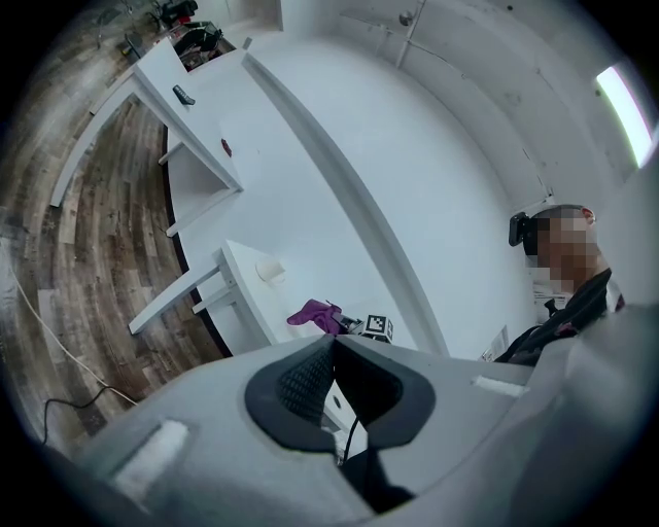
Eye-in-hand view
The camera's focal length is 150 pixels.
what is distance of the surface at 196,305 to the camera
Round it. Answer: 86 centimetres
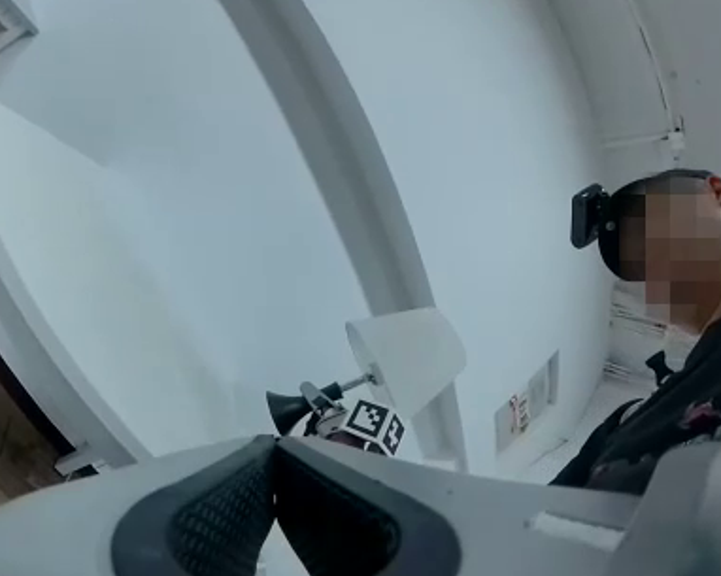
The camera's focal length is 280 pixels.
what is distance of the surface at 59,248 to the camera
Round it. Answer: 23 centimetres
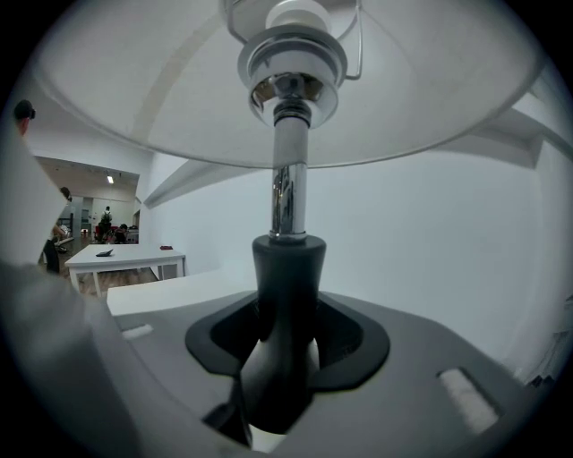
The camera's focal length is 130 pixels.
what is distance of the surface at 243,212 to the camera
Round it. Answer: 69 centimetres
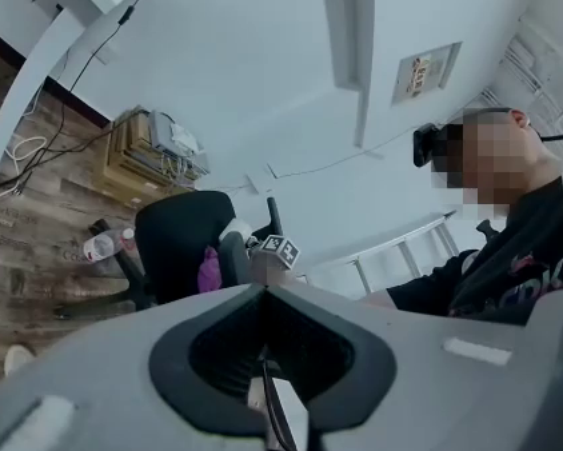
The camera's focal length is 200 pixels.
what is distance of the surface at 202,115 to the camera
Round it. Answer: 94 centimetres
